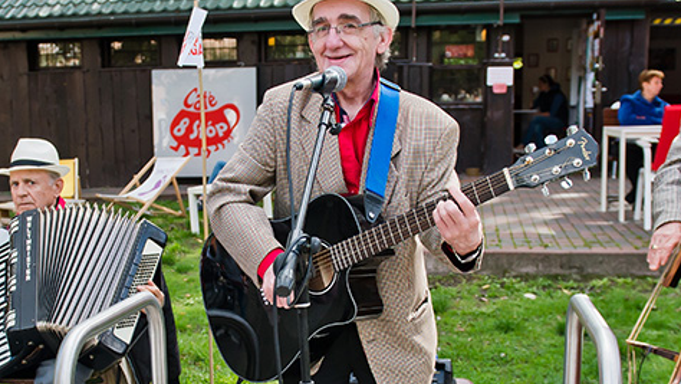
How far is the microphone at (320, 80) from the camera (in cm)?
242.0
